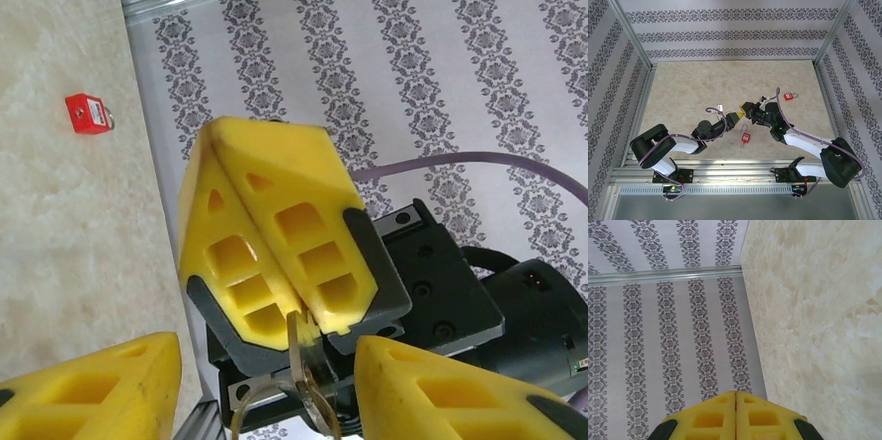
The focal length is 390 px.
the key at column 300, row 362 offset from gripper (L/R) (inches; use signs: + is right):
0.3
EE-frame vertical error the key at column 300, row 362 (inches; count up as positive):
-0.3
